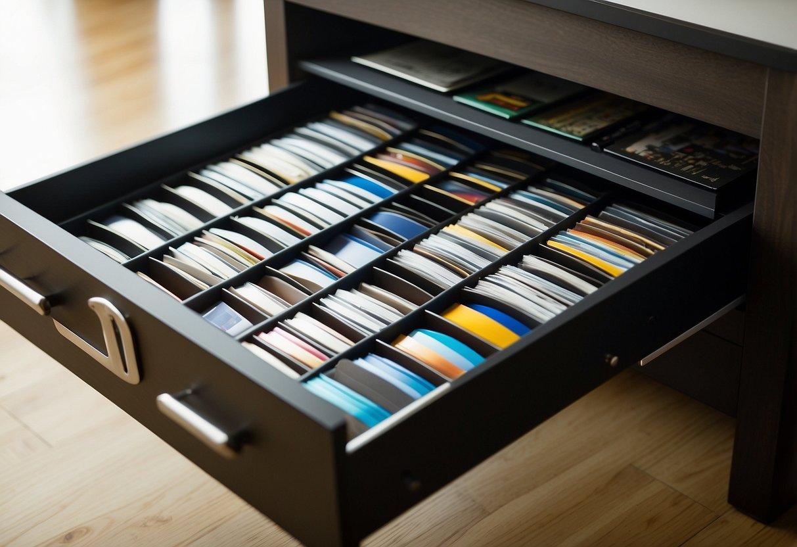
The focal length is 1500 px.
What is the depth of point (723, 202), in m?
1.493
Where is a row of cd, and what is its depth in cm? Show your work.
Location: (461, 318)
Edges: (292, 375), (691, 225)
Size in the image = √((691 - 292)² + (375 - 225)²) = 426 px
True size ≈ 40.9 cm
Depth = focal length · true size / size in the image = 1500 · 40.9 / 426 = 144.0 cm
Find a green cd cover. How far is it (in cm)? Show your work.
Location: (520, 95)
Edges: (456, 101), (584, 87)
Size in the image = √((584 - 456)² + (101 - 87)²) = 129 px
True size ≈ 14.8 cm
Depth = focal length · true size / size in the image = 1500 · 14.8 / 129 = 172.1 cm
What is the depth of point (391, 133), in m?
1.804
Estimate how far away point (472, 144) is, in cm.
177.5
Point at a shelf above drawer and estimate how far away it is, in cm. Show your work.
Location: (529, 137)
Edges: (299, 64), (736, 204)
Size in the image = √((736 - 299)² + (204 - 64)²) = 459 px
True size ≈ 49.3 cm
Depth = focal length · true size / size in the image = 1500 · 49.3 / 459 = 161.1 cm
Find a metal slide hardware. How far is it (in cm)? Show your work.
Location: (112, 341)
Edges: (89, 299), (138, 381)
Size in the image = √((138 - 89)² + (381 - 299)²) = 96 px
True size ≈ 8.7 cm
Depth = focal length · true size / size in the image = 1500 · 8.7 / 96 = 135.9 cm
